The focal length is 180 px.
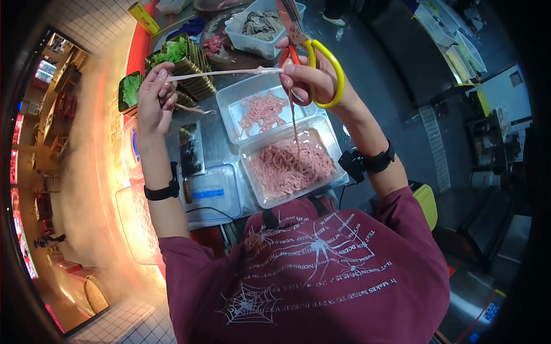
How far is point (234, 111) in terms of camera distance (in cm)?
67.8

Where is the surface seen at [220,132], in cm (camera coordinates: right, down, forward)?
(-18.5, -14.0, 67.3)

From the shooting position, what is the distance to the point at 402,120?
1.232m

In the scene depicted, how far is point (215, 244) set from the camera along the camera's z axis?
3.361 ft

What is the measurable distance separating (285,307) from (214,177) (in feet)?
1.874

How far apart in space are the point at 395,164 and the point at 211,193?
2.027 feet

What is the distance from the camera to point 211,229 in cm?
102.0

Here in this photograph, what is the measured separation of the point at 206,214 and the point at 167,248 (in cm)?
38.0

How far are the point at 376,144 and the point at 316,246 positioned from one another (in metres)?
0.206

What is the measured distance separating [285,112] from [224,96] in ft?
0.876

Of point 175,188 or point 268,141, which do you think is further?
point 268,141

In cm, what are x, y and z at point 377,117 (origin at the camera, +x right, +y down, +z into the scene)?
(104.8, -47.7, 139.5)

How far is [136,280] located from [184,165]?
1.140m

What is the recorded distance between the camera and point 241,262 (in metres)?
0.341

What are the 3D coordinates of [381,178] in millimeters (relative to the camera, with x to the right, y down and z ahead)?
(218, 20, 289)

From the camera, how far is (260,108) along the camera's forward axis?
65.4 cm

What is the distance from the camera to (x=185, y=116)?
71.0 centimetres

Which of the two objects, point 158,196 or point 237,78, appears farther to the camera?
point 237,78

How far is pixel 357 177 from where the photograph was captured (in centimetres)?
31.9

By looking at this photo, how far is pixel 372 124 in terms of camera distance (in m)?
0.230
